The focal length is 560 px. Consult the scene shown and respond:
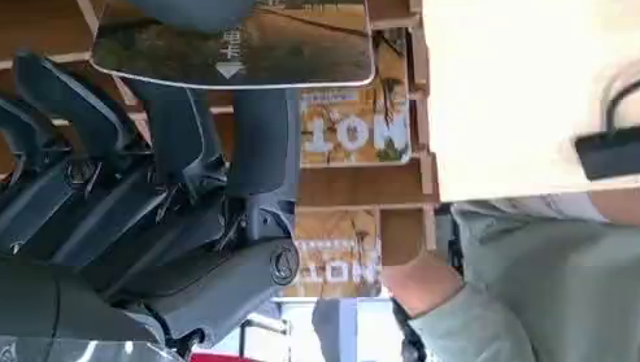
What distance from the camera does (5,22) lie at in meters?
0.20

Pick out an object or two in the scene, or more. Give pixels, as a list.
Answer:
- card (286, 0)

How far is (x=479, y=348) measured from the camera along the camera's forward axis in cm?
67.0

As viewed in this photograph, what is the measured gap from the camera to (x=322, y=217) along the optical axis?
24.5 centimetres

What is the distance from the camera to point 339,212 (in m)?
0.24
